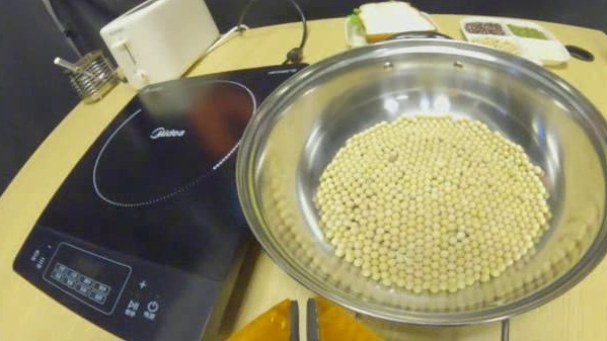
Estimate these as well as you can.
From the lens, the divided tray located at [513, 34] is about 39.7 cm away.
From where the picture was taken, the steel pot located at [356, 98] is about 30.4 cm away.
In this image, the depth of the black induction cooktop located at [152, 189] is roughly 27.1 cm.
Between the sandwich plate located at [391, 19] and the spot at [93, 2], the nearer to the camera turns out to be the sandwich plate located at [391, 19].
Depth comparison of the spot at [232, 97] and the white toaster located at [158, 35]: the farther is the white toaster located at [158, 35].
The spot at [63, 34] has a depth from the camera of 66.4 cm.
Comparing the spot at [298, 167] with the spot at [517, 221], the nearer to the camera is the spot at [517, 221].
